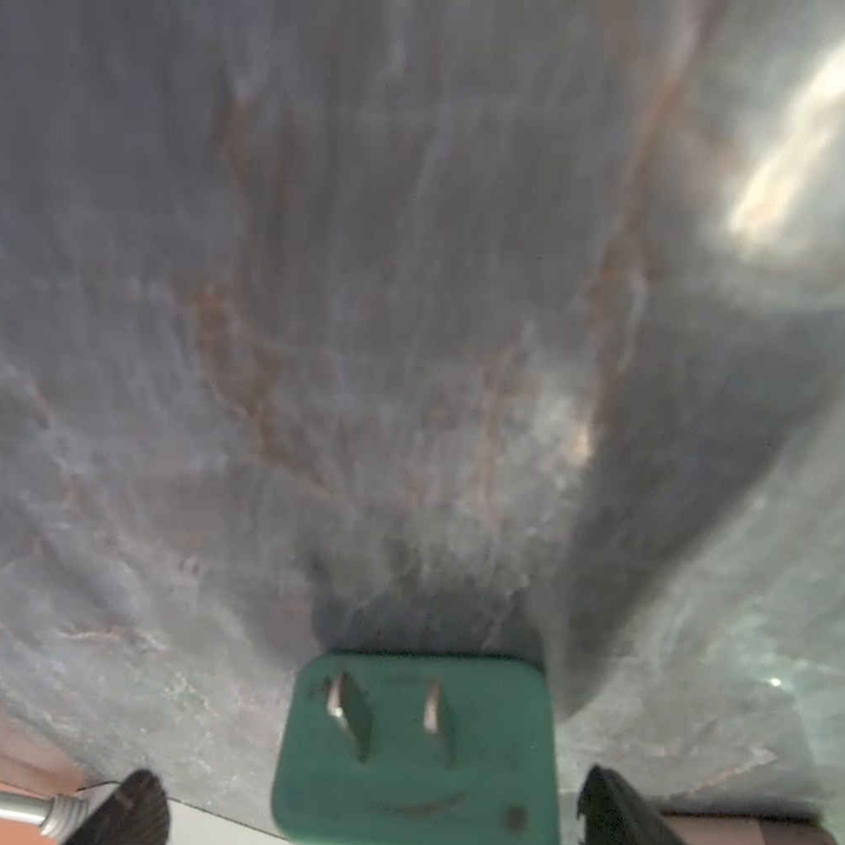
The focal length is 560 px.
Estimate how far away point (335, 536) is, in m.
0.074
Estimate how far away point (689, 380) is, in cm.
4.9
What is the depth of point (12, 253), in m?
0.051
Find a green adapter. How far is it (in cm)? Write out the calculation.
Location: (416, 777)
Opposite edges: (277, 769), (557, 786)
Size in pixels = √((557 - 277)² + (786 - 769)²) = 281 px
Real size ≈ 4.1 cm
Distance from the camera = focal length × real size / size in pixels = 560 × 4.1 / 281 = 8.2 cm
